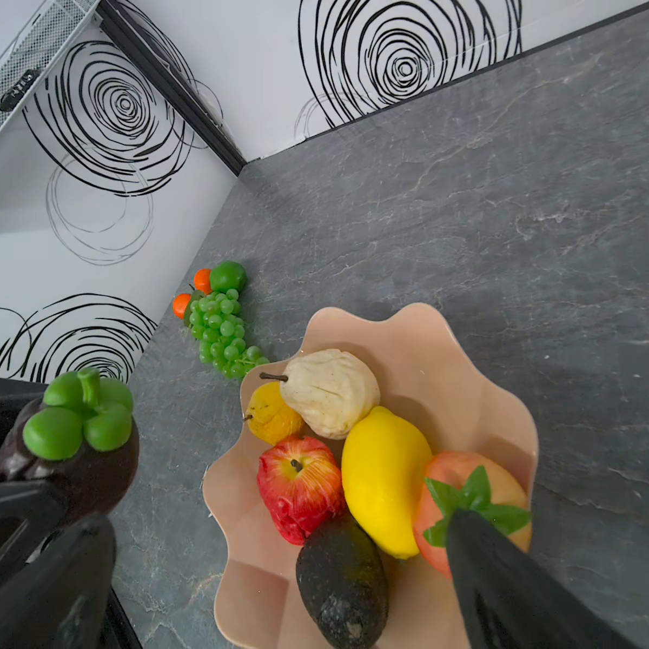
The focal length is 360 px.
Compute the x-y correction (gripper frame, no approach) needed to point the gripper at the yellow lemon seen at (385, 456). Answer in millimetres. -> Right 71 millimetres; down 88 millimetres
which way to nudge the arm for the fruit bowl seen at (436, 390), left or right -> Right
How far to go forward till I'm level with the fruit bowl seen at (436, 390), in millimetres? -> Roughly 157 millimetres
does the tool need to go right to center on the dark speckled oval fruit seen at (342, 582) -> Yes
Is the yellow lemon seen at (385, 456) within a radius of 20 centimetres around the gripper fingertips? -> Yes
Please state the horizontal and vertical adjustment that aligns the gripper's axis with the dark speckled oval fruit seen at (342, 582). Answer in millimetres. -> Right 37 millimetres; down 121 millimetres
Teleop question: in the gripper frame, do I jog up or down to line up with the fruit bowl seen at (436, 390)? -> Down
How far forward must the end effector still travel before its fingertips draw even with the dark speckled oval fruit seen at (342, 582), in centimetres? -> Roughly 5.6 centimetres
